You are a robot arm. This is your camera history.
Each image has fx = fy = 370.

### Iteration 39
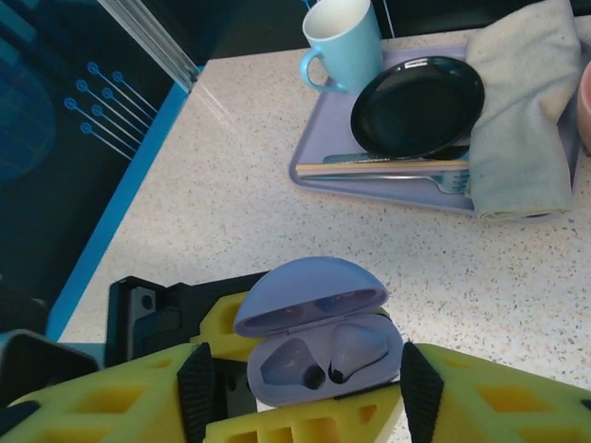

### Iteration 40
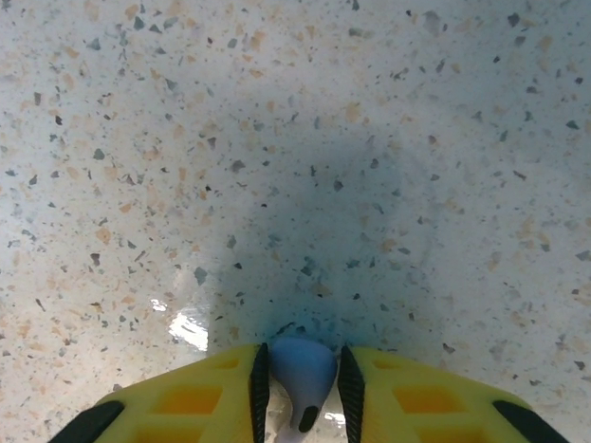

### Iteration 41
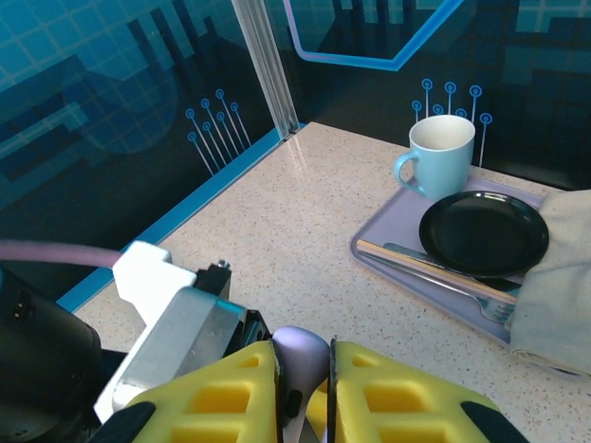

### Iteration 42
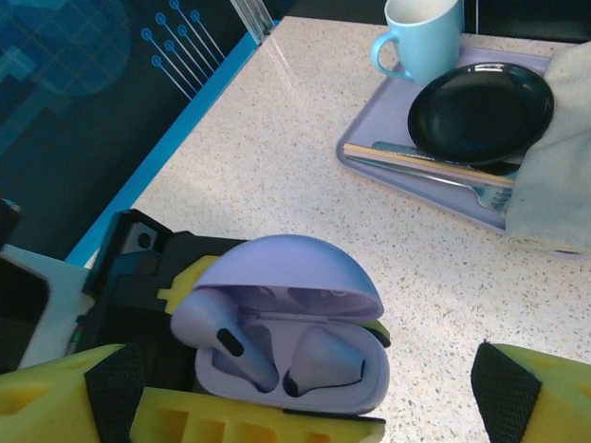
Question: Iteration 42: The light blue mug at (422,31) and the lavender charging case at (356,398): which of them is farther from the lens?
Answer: light blue mug

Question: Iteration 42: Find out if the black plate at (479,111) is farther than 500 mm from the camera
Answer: no


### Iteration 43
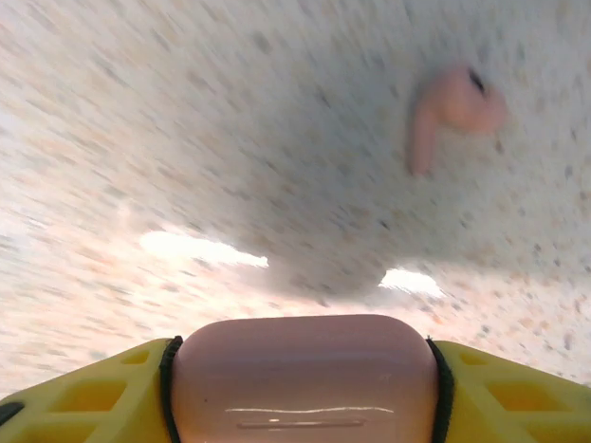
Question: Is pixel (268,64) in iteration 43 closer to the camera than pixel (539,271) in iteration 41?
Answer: yes


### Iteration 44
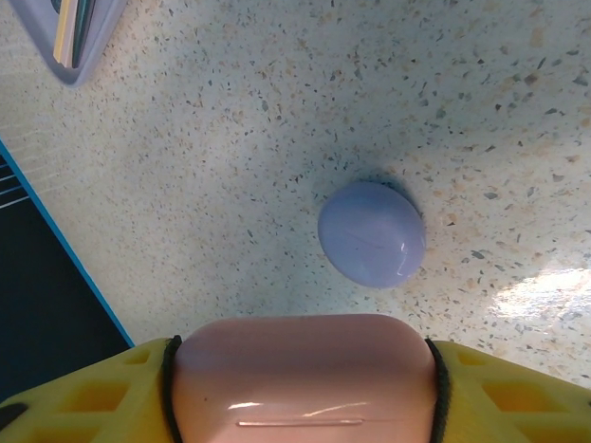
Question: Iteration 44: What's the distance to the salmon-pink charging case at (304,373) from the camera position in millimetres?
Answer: 71

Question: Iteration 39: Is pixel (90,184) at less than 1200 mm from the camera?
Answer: yes

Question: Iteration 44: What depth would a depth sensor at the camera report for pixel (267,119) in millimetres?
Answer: 186

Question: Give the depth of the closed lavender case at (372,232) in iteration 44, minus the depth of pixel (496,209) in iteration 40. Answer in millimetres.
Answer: 66

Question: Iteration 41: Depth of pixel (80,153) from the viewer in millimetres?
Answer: 586

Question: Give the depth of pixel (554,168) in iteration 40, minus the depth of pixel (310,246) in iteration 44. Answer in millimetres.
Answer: -126

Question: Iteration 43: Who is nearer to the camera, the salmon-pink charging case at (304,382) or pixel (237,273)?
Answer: salmon-pink charging case at (304,382)

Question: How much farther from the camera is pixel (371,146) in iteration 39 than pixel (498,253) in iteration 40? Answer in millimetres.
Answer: 345

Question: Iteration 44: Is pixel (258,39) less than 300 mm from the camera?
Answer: yes

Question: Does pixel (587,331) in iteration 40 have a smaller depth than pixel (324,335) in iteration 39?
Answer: yes

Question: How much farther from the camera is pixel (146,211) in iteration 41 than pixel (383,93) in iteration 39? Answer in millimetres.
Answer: 240

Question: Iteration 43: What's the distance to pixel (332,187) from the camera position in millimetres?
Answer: 119

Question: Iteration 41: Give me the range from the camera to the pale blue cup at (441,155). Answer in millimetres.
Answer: 473

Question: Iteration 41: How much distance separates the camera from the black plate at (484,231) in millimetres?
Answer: 476

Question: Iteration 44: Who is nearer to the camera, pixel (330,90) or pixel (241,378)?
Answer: pixel (241,378)

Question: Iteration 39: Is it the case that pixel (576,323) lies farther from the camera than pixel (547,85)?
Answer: no

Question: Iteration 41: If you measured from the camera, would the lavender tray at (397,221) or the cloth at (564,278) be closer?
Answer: cloth

